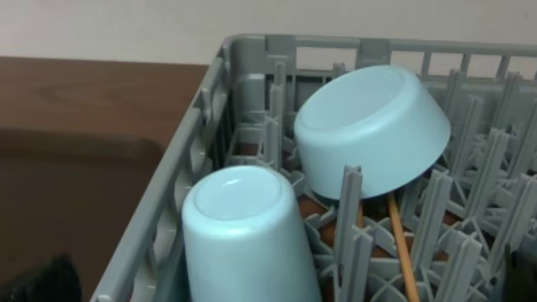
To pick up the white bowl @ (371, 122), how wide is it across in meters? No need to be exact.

Best guess: 0.10 m.

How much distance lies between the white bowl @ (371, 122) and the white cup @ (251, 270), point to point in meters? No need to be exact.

About 0.13 m.

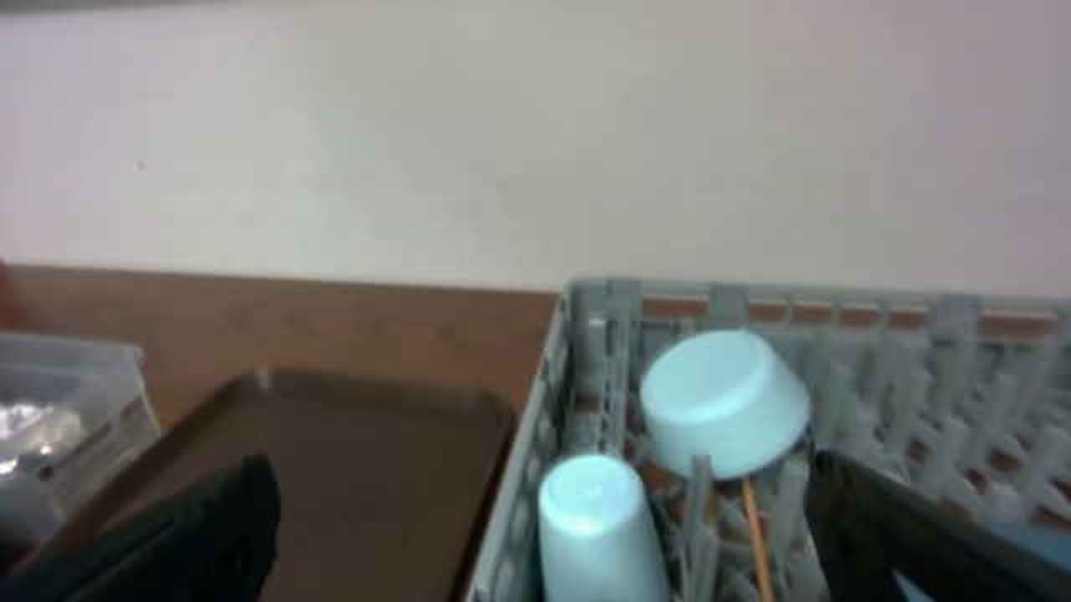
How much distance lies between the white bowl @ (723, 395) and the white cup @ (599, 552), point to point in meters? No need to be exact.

About 0.13 m.

